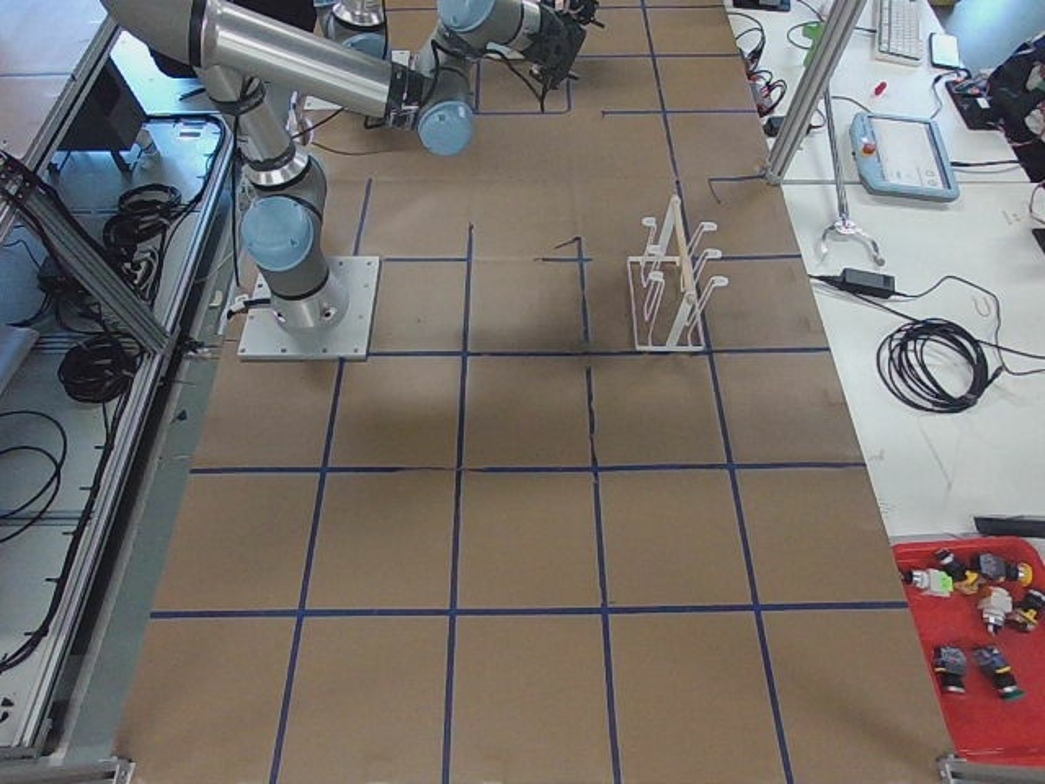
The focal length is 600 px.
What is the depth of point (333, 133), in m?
1.469
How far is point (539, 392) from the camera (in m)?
1.140
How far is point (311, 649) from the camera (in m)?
0.921
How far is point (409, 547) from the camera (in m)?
0.995
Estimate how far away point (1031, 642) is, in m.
0.977
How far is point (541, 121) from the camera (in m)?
1.516
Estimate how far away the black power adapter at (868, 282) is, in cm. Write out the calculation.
Real span ≈ 11.7 cm
Opposite edges: (841, 276), (895, 287)
Span in pixels = √((895 − 841)² + (287 − 276)²) = 55 px
Distance from the camera = focal length × real span ÷ span in pixels = 600 × 11.7 ÷ 55 = 127.6 cm
